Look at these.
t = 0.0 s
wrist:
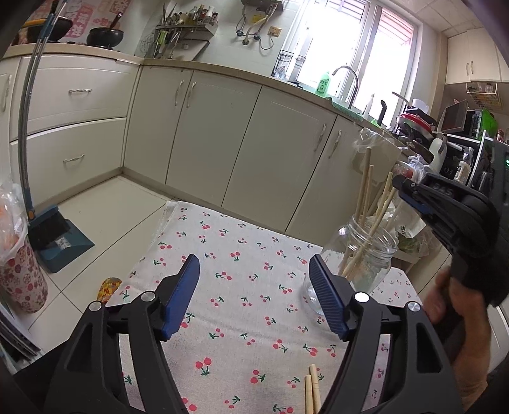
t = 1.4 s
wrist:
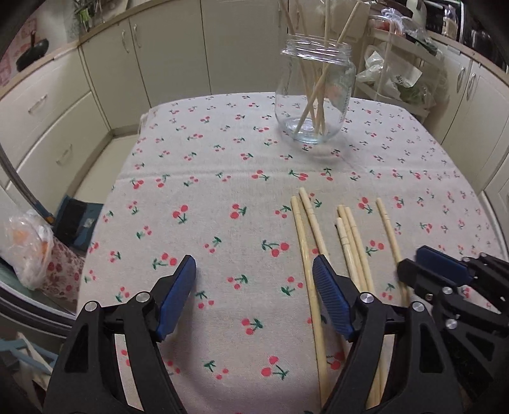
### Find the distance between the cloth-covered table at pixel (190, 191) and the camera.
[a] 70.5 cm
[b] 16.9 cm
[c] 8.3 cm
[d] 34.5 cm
[b]

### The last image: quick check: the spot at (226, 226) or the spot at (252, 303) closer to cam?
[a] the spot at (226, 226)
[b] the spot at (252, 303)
[b]

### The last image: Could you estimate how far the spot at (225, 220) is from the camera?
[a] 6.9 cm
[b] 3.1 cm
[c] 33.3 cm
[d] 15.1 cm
[d]

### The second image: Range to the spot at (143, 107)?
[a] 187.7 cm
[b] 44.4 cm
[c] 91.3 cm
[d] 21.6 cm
[c]

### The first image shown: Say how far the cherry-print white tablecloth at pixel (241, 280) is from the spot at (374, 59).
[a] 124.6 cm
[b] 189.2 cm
[b]

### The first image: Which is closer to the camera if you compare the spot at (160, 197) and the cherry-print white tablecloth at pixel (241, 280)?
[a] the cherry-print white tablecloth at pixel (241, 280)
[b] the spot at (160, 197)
[a]

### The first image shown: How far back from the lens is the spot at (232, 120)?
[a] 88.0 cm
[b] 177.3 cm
[a]

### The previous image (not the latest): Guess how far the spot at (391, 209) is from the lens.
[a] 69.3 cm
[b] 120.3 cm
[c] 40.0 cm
[a]

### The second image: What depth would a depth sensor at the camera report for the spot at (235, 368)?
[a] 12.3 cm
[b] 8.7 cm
[b]

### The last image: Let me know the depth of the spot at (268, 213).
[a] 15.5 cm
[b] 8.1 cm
[a]

